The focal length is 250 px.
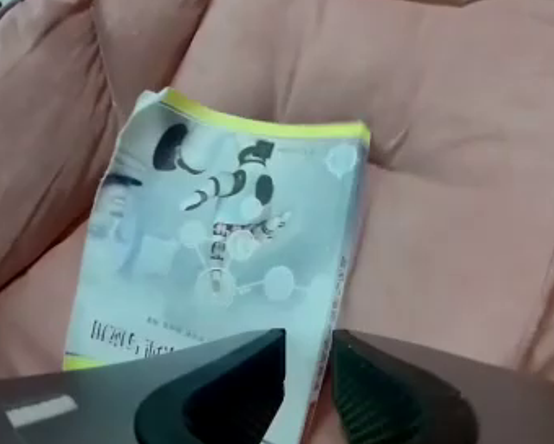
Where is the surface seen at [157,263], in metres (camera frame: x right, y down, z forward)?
(-0.090, 0.031, 0.178)

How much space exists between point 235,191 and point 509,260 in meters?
0.18

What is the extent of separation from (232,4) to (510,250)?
0.943 feet

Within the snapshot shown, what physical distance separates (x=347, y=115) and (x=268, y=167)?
0.233 ft

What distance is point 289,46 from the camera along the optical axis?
17.4 cm

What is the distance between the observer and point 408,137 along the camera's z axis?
14.2 centimetres

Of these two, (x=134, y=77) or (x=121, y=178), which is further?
(x=134, y=77)

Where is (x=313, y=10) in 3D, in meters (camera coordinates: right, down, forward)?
(0.025, -0.174, 0.162)

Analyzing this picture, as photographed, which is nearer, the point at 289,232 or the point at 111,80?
the point at 289,232

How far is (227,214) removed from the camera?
17.5cm

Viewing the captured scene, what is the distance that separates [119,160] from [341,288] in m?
0.18

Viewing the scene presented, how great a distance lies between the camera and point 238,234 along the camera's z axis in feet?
0.56

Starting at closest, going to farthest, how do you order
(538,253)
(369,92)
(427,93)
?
(538,253)
(427,93)
(369,92)

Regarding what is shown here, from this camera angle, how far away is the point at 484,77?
105 mm

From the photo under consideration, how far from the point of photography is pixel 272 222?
0.17m

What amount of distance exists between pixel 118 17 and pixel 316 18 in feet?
0.60

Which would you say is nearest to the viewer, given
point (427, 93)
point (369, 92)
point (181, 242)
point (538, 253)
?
point (538, 253)

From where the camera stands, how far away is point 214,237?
174mm

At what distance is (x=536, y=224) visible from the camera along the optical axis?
0.293ft

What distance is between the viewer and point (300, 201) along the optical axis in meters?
0.16

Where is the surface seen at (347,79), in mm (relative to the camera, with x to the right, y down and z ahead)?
(51, -106, 160)

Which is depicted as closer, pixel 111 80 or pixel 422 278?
pixel 422 278

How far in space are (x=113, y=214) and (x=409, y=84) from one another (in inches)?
9.22
